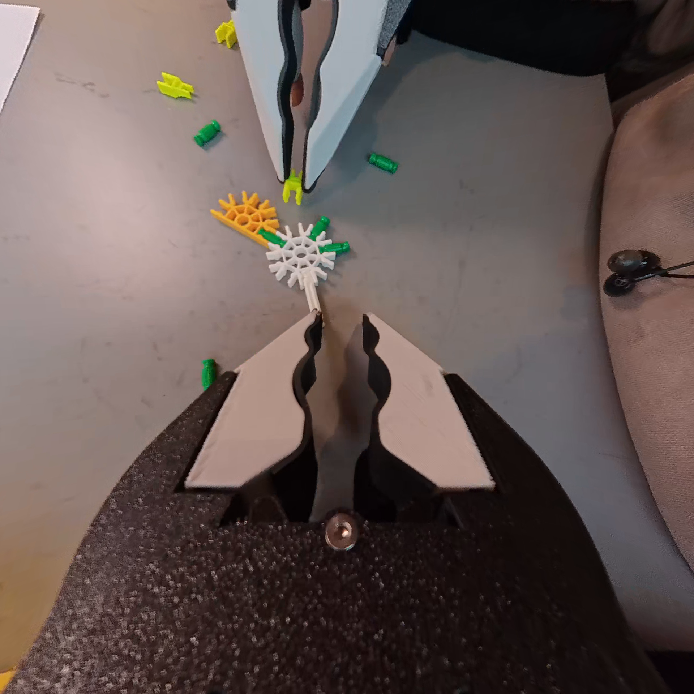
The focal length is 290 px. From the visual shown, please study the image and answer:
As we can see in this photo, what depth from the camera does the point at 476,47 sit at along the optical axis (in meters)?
0.211

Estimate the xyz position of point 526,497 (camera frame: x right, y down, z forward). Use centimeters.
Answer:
(3.8, 3.2, 6.2)

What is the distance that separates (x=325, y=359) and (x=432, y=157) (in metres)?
0.151

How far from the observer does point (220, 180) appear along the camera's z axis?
17.5 centimetres

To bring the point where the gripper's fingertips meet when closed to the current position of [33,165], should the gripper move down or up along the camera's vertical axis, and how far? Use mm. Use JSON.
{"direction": "up", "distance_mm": 89}

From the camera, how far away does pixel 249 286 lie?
0.162m

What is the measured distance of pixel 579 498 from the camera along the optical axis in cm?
15.0

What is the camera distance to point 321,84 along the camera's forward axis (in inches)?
5.19

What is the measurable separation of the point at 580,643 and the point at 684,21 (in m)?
0.366

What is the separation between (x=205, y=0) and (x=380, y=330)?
27.5 cm

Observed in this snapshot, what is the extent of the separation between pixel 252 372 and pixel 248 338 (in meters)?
0.065

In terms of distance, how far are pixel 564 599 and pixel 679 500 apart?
0.148 meters

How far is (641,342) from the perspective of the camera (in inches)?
5.72

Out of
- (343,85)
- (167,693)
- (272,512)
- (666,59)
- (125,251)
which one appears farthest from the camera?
(666,59)

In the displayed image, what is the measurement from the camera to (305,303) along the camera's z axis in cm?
16.3

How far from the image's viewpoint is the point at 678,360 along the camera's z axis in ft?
0.443

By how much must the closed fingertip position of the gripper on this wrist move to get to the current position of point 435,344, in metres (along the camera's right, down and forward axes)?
(0.050, 0.013, 0.010)

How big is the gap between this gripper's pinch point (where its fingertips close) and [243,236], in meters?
0.079

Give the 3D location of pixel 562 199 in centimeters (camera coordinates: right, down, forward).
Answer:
(14.2, -9.7, 19.1)

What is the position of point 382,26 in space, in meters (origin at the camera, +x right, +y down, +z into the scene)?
(0.014, -0.131, 0.119)

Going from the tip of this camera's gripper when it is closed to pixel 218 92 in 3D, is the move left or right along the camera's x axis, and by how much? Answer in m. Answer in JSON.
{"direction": "left", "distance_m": 0.083}

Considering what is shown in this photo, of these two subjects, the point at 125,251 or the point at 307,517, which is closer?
the point at 307,517

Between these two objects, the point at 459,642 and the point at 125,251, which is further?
the point at 125,251

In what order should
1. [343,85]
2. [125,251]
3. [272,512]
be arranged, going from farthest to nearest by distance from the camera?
[125,251]
[343,85]
[272,512]

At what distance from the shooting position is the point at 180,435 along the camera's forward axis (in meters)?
0.074

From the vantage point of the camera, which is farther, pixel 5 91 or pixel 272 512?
pixel 5 91

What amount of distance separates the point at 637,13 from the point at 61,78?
392 millimetres
